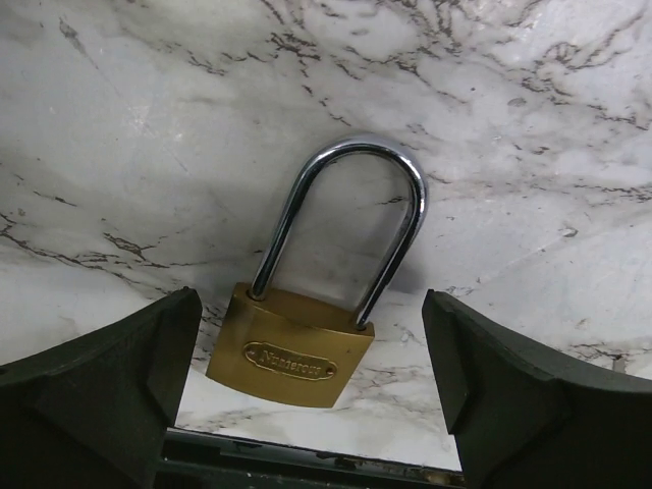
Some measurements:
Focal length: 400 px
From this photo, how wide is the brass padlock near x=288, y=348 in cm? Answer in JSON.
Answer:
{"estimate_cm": 4.5}
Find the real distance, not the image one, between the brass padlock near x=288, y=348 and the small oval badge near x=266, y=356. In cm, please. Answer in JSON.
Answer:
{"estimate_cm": 0.9}
